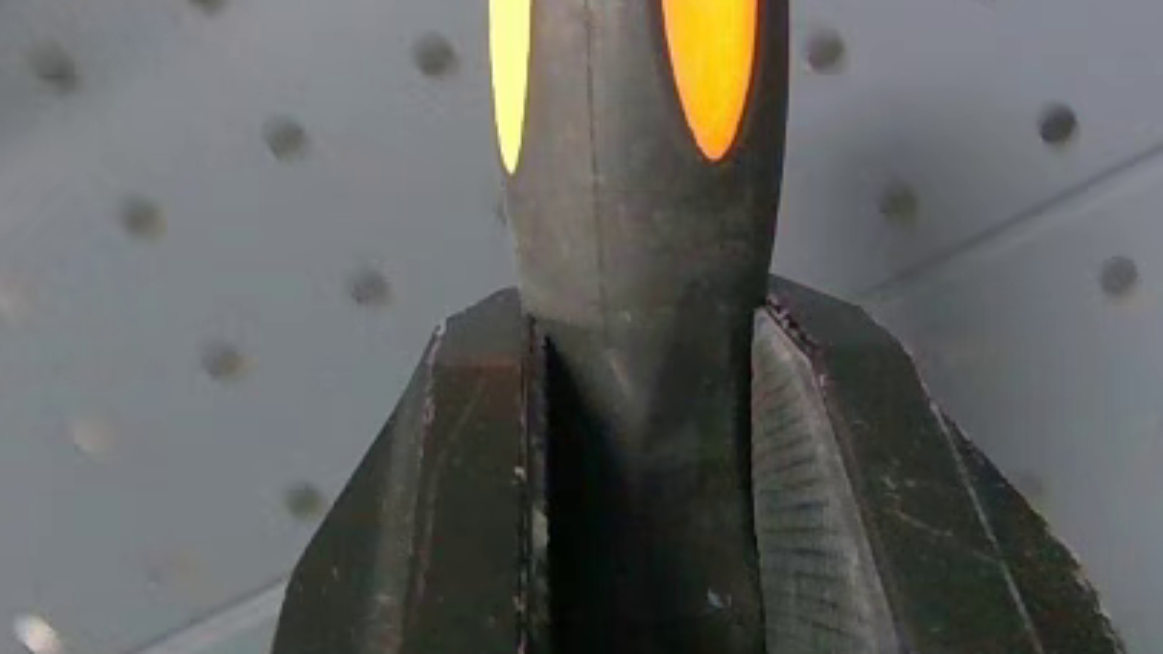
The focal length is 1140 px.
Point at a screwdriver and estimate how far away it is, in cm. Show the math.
Position in the image: (637, 73)
Edge pixels: (519, 265), (767, 265)
Span in the image = 767 − 519 = 248 px
Real span ≈ 1.9 cm
Depth = focal length × real span ÷ span in the image = 1140 × 1.9 ÷ 248 = 8.7 cm
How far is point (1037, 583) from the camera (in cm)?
6.4
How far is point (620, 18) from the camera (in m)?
0.082
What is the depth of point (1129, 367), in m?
0.188
